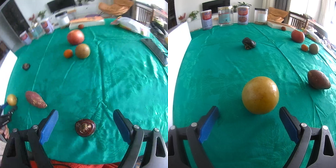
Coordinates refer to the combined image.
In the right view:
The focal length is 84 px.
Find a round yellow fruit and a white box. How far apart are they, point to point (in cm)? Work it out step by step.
Round yellow fruit: at (260, 95), depth: about 8.7 cm
White box: at (276, 25), depth: about 38.9 cm
Difference across the image: about 39.7 cm
Depth difference = 38.9 - 8.7 = 30.2 cm
Distance = sqrt(difference across the image^2 + depth difference^2) = sqrt(39.7^2 + 30.2^2) = 49.9 cm
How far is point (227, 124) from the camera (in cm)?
10.5
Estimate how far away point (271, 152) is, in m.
0.082
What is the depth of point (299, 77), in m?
0.167
